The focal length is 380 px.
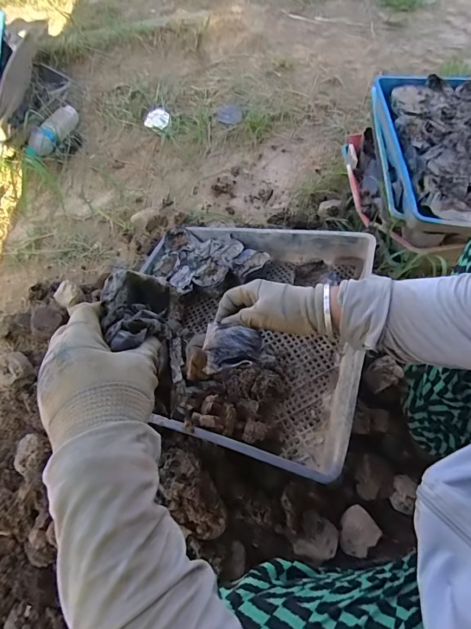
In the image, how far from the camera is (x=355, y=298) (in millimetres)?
397

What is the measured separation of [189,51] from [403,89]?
95.5 centimetres

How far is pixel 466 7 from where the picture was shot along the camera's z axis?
1.584 m

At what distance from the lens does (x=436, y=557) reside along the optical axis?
28.9cm

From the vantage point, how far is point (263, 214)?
38.18 inches

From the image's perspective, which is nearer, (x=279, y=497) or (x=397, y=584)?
(x=397, y=584)

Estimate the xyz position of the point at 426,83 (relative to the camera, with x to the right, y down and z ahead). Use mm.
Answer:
(432, -520, 857)

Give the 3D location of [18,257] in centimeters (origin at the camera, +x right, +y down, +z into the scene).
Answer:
(-52.2, -13.7, 91.4)

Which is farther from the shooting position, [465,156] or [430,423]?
[465,156]

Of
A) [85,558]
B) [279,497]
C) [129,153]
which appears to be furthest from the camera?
[129,153]

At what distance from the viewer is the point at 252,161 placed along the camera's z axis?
42.98 inches

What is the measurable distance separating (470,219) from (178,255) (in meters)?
0.549

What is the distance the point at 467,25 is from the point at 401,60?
431mm

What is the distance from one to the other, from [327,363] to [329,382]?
0.031m

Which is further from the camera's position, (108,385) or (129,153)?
(129,153)

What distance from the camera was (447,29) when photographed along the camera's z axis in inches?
57.56

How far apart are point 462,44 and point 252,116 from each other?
887 mm

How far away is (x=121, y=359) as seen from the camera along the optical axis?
0.261 m

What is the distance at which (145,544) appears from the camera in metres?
0.193

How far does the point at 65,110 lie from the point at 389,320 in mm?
1252

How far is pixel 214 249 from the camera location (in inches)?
29.40

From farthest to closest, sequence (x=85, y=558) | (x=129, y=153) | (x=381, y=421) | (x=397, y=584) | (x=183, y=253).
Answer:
(x=129, y=153) → (x=183, y=253) → (x=381, y=421) → (x=397, y=584) → (x=85, y=558)

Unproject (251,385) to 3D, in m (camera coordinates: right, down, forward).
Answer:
(0.024, 0.106, 0.565)
